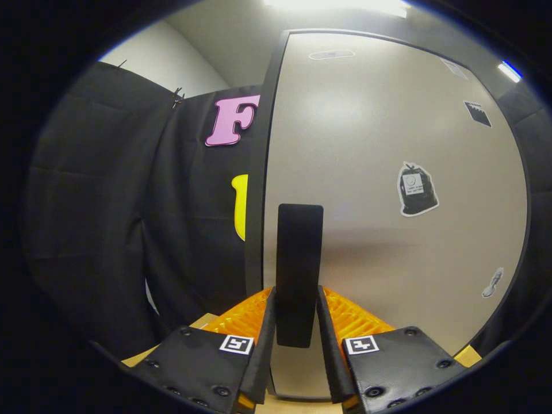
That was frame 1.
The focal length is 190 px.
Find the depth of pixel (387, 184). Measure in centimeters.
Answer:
13.6 cm
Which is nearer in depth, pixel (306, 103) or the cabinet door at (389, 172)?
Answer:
the cabinet door at (389, 172)
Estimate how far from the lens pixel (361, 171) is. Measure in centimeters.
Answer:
14.3 cm
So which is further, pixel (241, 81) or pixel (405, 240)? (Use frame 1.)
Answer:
pixel (241, 81)
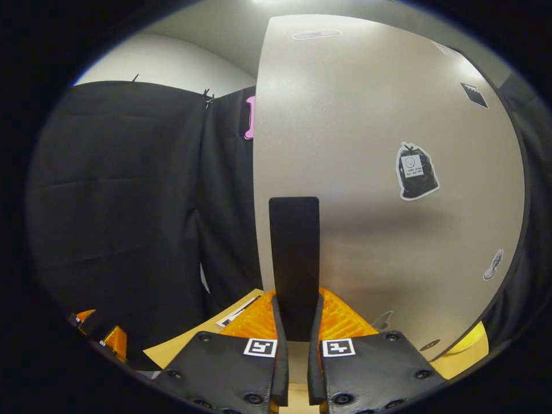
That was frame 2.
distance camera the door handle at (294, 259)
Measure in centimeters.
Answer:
11.1 cm
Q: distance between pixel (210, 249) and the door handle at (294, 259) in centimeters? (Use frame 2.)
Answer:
105.1 cm
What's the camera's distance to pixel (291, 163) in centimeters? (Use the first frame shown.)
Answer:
16.0 cm
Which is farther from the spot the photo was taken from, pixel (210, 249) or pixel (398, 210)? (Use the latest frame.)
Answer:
pixel (210, 249)
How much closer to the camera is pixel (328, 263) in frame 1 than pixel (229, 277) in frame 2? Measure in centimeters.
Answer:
85.5 cm
